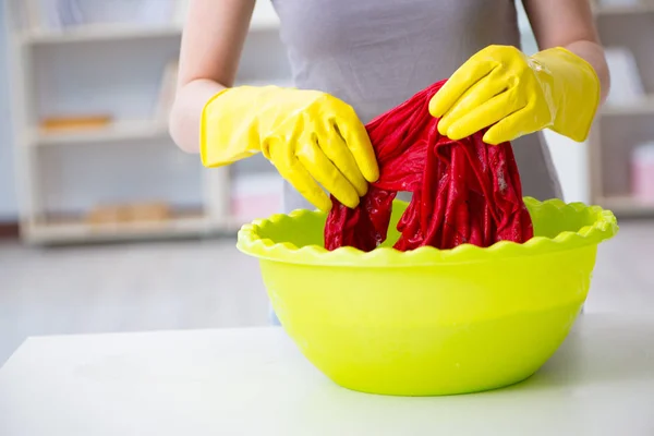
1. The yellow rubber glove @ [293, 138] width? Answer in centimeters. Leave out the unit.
10.4
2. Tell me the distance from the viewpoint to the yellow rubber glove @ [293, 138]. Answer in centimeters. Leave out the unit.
172.8
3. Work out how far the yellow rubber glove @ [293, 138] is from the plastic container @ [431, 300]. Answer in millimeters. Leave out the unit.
271
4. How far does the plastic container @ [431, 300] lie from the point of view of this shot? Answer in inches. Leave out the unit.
62.9
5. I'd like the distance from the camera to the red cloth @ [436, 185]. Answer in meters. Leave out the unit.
1.742
